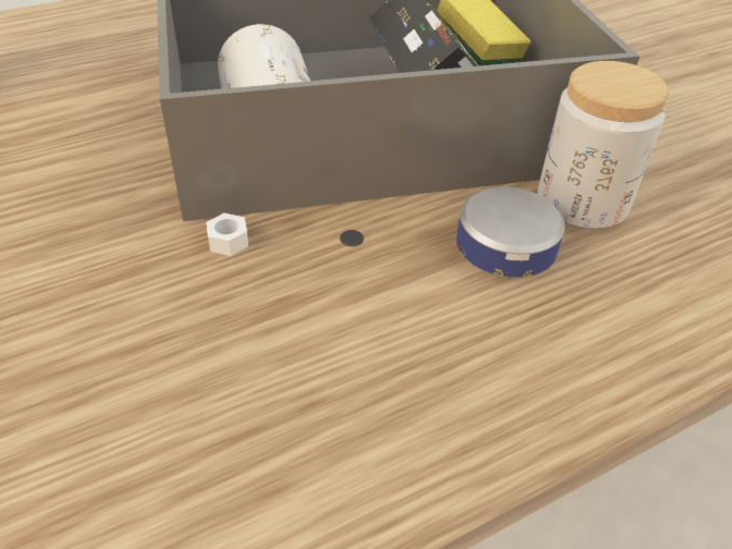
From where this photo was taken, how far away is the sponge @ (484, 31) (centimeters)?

72.3

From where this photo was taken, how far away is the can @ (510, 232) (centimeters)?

55.6

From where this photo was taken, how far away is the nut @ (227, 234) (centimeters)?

57.0

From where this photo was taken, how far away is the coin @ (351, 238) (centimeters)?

59.6

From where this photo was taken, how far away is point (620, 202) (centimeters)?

59.4

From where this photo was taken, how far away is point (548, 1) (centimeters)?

72.4

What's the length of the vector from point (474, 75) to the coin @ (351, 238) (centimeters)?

16.8

